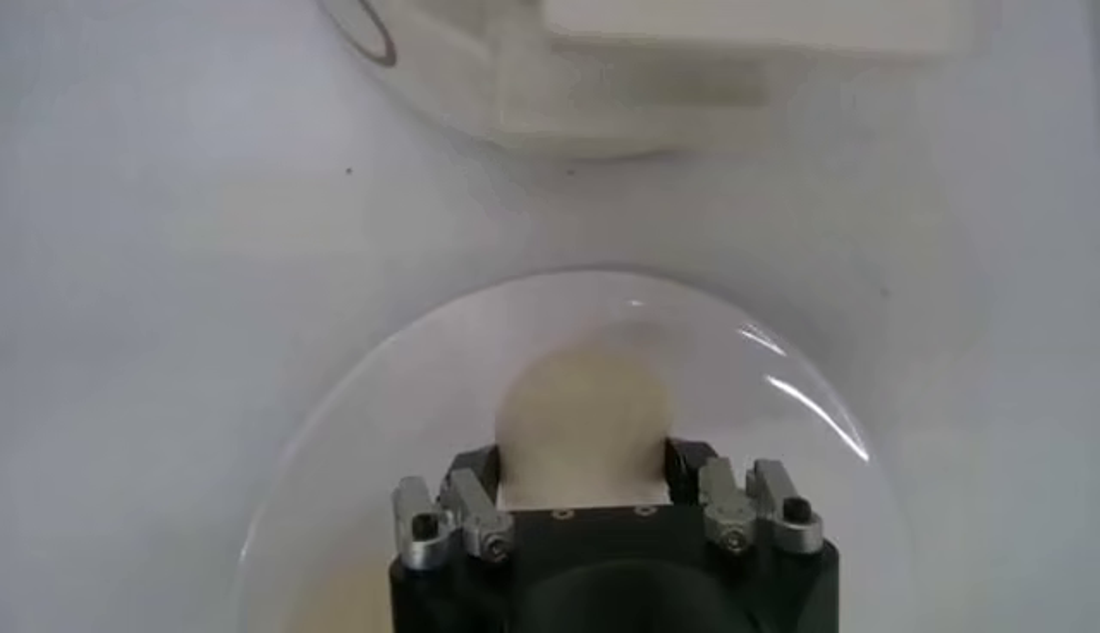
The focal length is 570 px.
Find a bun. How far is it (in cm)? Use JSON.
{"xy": [583, 417], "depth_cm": 22.8}
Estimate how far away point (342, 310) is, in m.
0.278
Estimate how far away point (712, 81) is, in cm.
17.3
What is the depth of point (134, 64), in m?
0.271
